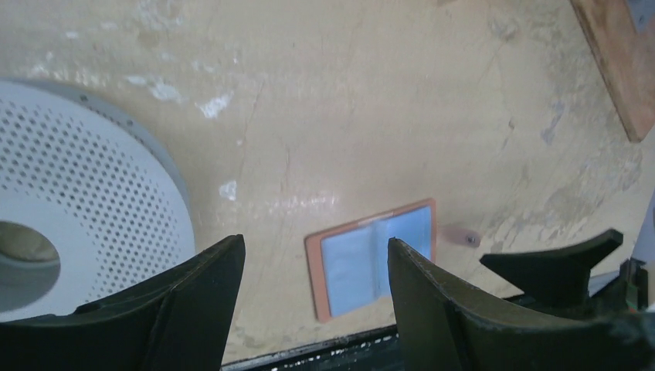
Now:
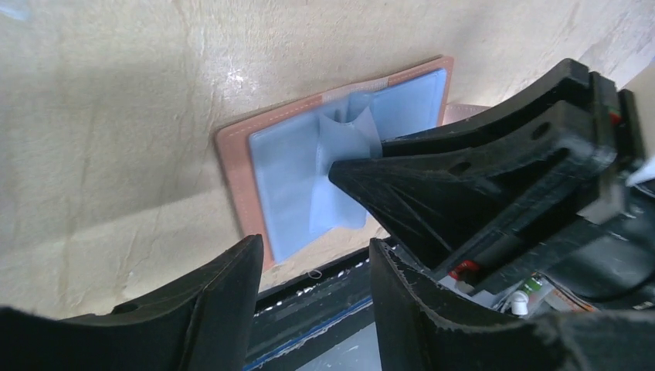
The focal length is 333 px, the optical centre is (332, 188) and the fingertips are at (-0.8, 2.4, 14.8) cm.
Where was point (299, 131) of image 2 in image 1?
[351, 237]
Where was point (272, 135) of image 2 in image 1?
[334, 240]
